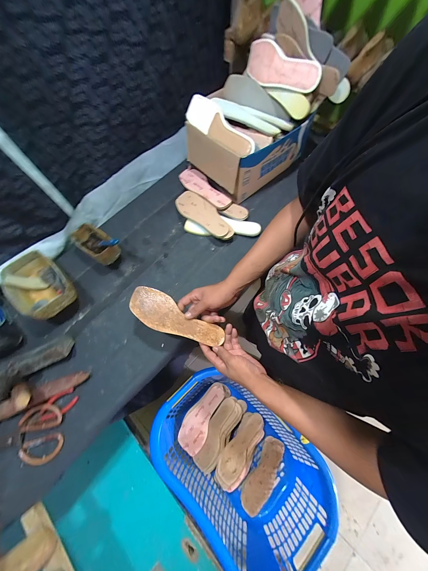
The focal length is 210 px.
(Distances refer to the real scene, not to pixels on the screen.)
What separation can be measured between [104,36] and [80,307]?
716 millimetres

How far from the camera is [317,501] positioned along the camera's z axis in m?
0.668

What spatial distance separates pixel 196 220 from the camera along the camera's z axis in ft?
2.205

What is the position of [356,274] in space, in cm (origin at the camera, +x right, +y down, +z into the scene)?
(15.1, -1.2, 21.9)

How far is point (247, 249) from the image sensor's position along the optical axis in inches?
25.74

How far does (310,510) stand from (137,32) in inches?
60.43

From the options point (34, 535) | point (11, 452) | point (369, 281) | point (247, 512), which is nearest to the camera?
point (369, 281)

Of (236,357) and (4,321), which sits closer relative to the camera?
(236,357)

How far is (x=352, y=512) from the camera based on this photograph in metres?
1.089

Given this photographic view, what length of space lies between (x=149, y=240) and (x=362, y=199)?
61.9 centimetres

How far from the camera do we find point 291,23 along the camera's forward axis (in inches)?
21.13

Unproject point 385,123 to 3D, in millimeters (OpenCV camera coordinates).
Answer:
(165, -155, 199)

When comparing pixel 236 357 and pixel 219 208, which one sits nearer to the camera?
pixel 236 357

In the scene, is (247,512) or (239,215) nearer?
(239,215)

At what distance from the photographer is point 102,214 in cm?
88.0

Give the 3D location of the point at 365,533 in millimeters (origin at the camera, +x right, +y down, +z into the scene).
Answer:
(760, 1248, 1042)

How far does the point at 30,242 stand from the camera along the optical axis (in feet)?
2.289

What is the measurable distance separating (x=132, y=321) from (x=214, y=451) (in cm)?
59.4

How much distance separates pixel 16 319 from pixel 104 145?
62.3 cm

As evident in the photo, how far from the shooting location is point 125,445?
27.15 inches

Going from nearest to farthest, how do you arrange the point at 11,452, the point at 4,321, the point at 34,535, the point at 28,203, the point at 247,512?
1. the point at 34,535
2. the point at 11,452
3. the point at 4,321
4. the point at 28,203
5. the point at 247,512

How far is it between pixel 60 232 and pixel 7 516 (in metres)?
0.746

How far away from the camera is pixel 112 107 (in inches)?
26.40
